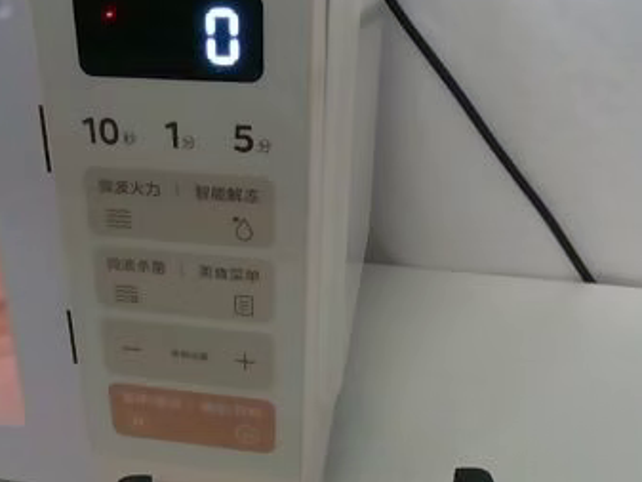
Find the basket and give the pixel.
I'd need a view that shows the basket, and this one doesn't.
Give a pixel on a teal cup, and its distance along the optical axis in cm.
I can't find the teal cup in this picture.
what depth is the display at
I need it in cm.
Approximately 19.9 centimetres
